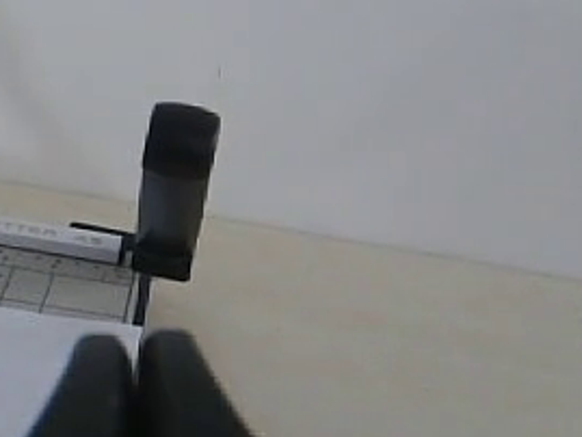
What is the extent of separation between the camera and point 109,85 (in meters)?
0.661

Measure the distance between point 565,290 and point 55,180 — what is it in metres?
0.331

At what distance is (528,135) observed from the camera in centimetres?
67.8

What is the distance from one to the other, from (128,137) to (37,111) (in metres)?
0.061

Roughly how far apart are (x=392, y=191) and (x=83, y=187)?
7.89 inches

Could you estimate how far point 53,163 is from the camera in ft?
2.254

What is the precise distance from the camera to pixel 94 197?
27.26 inches

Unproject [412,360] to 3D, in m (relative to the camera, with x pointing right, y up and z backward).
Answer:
(0.063, -0.075, -0.594)

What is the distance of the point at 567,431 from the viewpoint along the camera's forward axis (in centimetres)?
56.6

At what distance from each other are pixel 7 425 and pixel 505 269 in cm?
38.8

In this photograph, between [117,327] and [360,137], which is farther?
[360,137]

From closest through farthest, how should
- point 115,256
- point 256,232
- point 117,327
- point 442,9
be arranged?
point 117,327
point 115,256
point 442,9
point 256,232

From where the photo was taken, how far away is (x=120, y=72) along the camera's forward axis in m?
0.656

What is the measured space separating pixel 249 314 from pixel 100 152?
0.160 m

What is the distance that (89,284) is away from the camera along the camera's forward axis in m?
0.526

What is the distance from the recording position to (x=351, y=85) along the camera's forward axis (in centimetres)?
66.2

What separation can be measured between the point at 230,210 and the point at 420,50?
16.0cm

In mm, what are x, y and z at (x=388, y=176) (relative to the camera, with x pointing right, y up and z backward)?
(61, 27, -692)

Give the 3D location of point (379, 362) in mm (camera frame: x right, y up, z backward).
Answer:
(46, -75, -587)

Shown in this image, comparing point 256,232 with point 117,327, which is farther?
point 256,232

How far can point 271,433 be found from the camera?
512 mm

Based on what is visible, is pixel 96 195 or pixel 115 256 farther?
pixel 96 195

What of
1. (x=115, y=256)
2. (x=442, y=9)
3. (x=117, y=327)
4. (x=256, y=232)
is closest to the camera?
(x=117, y=327)
